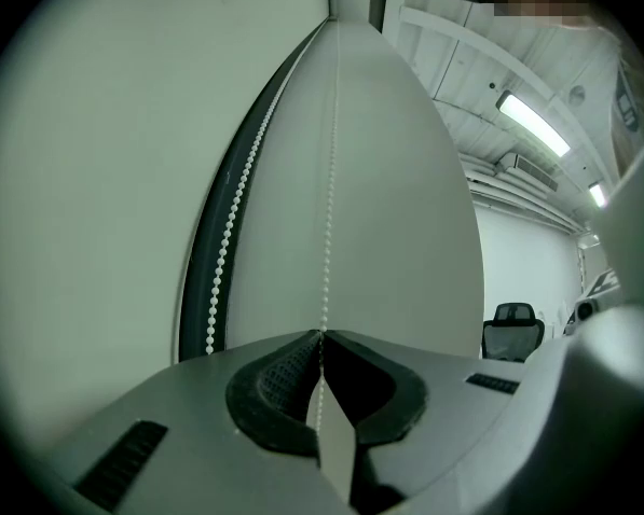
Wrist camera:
what is distance of the pale sheet near (406, 192) to the camera
I need it in mm. 137 mm
what is distance of the spot at (402, 332) to the camera
I need it in mm. 129 mm
what is distance of the spot at (336, 273) to the camera
I need it in mm. 130 mm
